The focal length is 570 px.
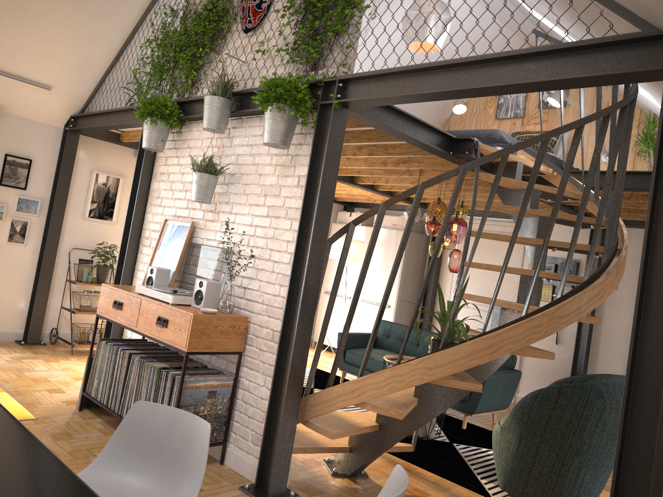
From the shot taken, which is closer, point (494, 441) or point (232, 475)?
point (232, 475)

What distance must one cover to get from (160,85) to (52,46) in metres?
1.33

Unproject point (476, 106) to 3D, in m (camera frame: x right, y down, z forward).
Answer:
(2.11, -1.71, 8.35)

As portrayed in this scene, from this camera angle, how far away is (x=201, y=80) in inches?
185

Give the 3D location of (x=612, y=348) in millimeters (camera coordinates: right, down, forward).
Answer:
(3247, 1439, 6636)

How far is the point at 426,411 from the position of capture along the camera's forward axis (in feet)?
11.7

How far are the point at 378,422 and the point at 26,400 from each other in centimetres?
268

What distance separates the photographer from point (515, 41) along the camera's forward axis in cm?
773

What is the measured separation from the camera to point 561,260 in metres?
7.18

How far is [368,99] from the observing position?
3251 millimetres

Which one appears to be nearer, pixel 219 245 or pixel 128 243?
pixel 219 245

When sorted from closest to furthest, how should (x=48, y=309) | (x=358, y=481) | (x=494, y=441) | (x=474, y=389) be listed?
(x=474, y=389) → (x=358, y=481) → (x=494, y=441) → (x=48, y=309)

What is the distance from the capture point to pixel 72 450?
3.54 metres

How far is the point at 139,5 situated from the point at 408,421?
14.6 ft

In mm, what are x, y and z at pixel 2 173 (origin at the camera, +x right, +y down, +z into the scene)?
(-3412, -522, 5946)

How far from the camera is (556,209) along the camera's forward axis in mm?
3254

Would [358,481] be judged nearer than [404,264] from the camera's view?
Yes

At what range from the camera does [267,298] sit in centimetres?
371

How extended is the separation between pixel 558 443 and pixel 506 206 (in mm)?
1642

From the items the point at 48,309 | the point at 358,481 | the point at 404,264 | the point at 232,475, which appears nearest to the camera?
the point at 232,475

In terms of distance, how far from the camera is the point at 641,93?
204 inches

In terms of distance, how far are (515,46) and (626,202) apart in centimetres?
319

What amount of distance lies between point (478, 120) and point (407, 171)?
296 cm
